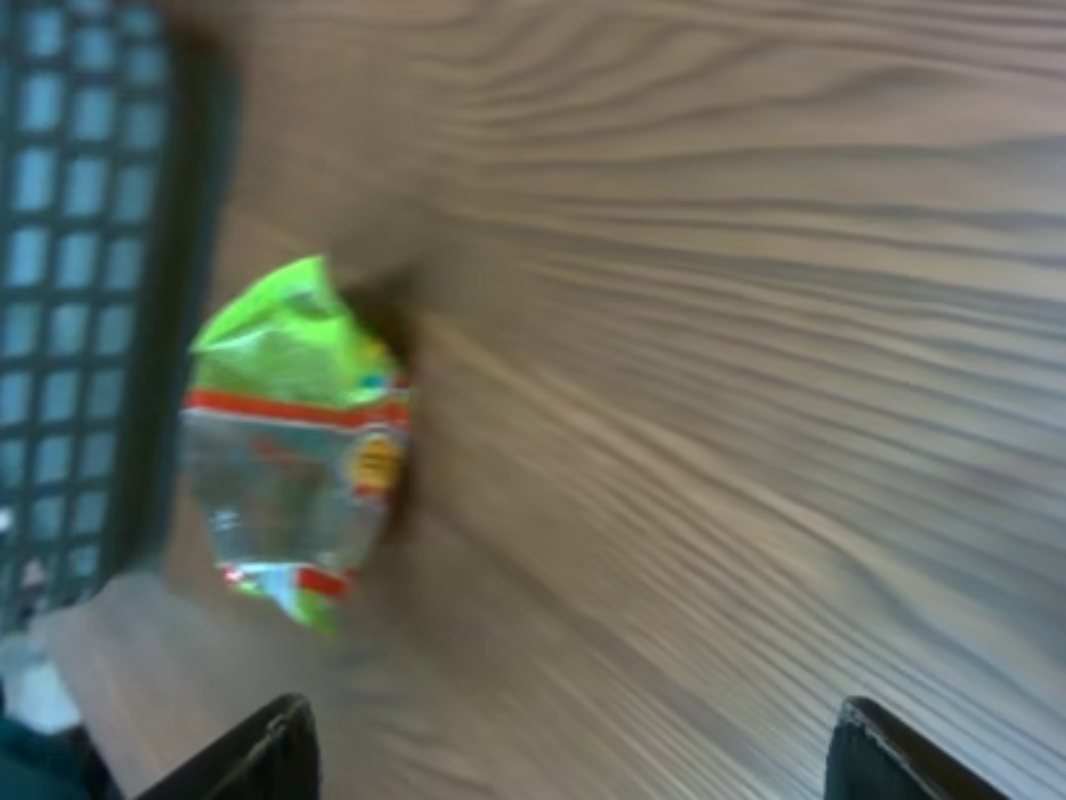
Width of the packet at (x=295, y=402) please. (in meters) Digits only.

0.088

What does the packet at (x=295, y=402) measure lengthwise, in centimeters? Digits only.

13.1

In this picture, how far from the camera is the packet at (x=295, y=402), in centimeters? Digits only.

34.6

